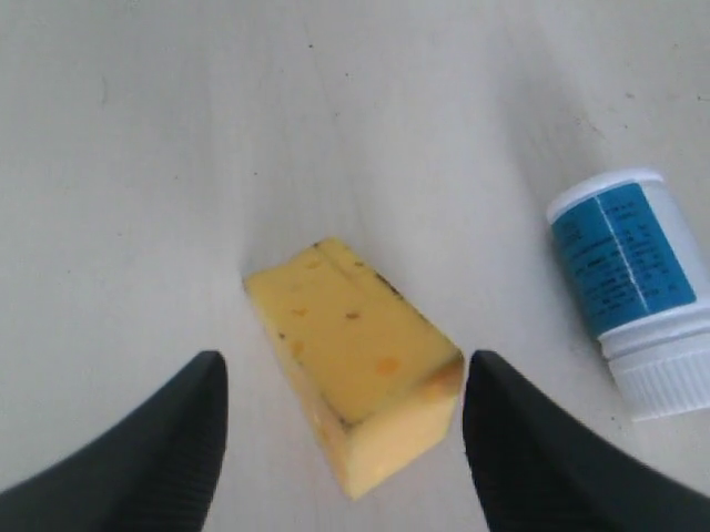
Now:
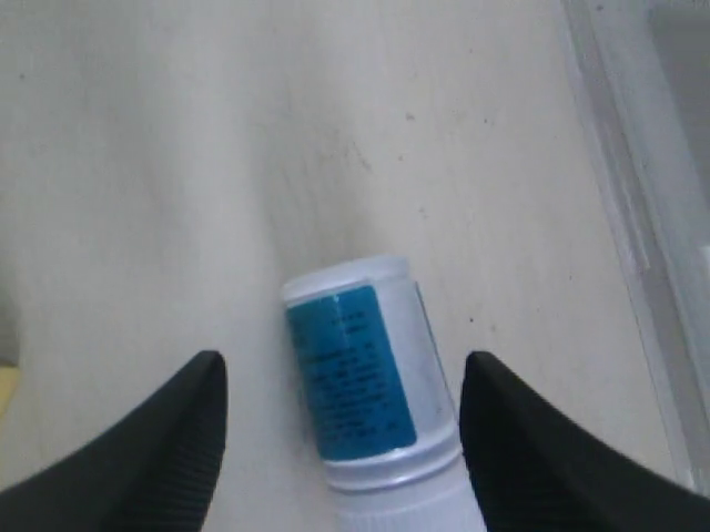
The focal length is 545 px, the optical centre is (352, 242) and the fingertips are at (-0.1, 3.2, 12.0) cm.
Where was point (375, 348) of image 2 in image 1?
[647, 229]
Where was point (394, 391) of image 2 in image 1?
[670, 261]
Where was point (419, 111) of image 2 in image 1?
[638, 91]
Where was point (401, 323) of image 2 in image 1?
[666, 213]
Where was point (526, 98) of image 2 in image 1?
out of view
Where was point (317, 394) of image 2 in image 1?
[595, 275]
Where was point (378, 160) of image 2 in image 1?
[607, 127]
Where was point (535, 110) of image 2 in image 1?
out of view
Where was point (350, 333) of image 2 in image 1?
[622, 219]
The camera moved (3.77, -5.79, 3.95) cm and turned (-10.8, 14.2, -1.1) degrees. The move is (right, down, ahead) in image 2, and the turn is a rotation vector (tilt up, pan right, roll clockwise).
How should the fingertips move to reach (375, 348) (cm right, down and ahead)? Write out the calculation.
Match in image 1: (647, 229)
Lens distortion: small
With the camera's turn undone = (647, 229) rotated by (10.8, -14.2, 1.1) degrees = (495, 134)
Parallax in y = 134 - 348 = -214 px
Pixels from centre = 134 - 242 = -108 px
Depth = (focal length · move down - pixels from centre · move ahead) / parallax = (545 · (-5.79) - (-108) · 3.95) / (-214) = (-3155.55 - (-426.6)) / (-214) = -2728.95 / (-214) = 12.8 cm
Right of the camera = (x - centre x) · depth / focal length = (375 - 352) · 12.8 / 545 = 0.5 cm
Down from the camera = (y - centre y) · depth / focal length = (348 - 242) · 12.8 / 545 = 2.5 cm
Offset = (right, down, depth) - fingertips = (0.5, 2.5, 12.8) - (-0.1, 3.2, 12.0) = (0.6, -0.7, 0.8) cm
Between the fingers? maybe
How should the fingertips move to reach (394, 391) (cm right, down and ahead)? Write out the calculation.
Match in image 1: (670, 261)
Lens distortion: small
With the camera's turn undone = (670, 261) rotated by (10.8, -14.2, 1.1) degrees = (511, 165)
Parallax in y = 165 - 391 = -226 px
Pixels from centre = 165 - 242 = -77 px
Depth = (focal length · move down - pixels from centre · move ahead) / parallax = (545 · (-5.79) - (-77) · 3.95) / (-226) = (-3155.55 - (-304.15)) / (-226) = -2851.4 / (-226) = 12.6 cm
Right of the camera = (x - centre x) · depth / focal length = (394 - 352) · 12.6 / 545 = 1.0 cm
Down from the camera = (y - centre y) · depth / focal length = (391 - 242) · 12.6 / 545 = 3.4 cm
Offset = (right, down, depth) - fingertips = (1.0, 3.4, 12.6) - (-0.1, 3.2, 12.0) = (1.1, 0.2, 0.6) cm
Between the fingers? maybe
